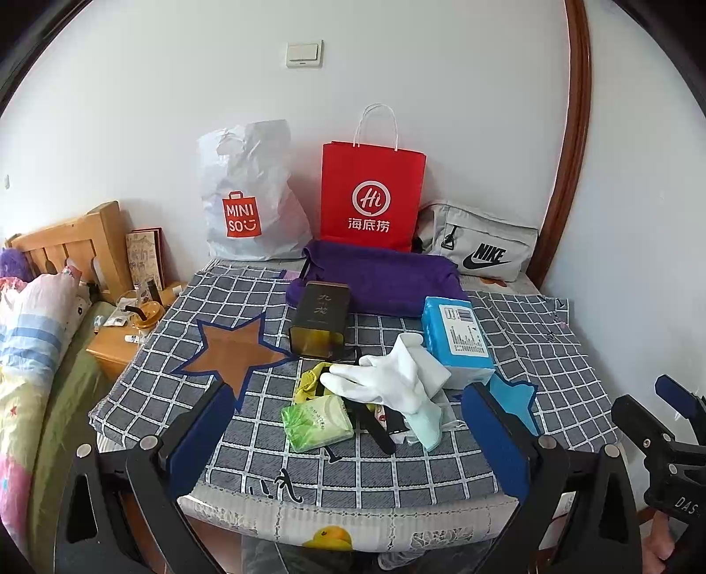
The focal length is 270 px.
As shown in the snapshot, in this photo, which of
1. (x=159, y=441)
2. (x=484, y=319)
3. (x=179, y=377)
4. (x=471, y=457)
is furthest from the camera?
(x=484, y=319)

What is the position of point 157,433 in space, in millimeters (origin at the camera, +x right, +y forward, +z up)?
(-245, 257, -162)

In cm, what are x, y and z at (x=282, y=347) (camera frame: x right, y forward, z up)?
(-10.5, 41.6, -6.3)

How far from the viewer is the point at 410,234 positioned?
62.7 centimetres

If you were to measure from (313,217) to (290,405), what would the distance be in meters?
0.53

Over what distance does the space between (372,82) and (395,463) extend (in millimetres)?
772

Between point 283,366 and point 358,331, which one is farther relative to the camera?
point 358,331

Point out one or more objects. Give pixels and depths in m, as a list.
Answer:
- yellow cloth [309,380]: 0.343 m
- blue tissue packet [457,340]: 0.379 m
- red paper bag [371,194]: 0.570 m
- mint cuff [424,425]: 0.293 m
- green tissue pack [316,422]: 0.288 m
- purple folded towel [380,276]: 0.601 m

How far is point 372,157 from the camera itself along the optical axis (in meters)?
0.52

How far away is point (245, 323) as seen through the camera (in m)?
0.45

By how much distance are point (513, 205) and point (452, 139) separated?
28.4 cm

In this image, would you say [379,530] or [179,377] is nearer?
[379,530]

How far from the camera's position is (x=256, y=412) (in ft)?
1.05

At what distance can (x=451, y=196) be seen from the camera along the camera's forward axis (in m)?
0.68

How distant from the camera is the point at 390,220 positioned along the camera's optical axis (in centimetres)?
60.6

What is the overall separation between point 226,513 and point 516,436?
30.0 centimetres

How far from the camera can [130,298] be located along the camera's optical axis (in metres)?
0.66

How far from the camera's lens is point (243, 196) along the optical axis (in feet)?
1.59
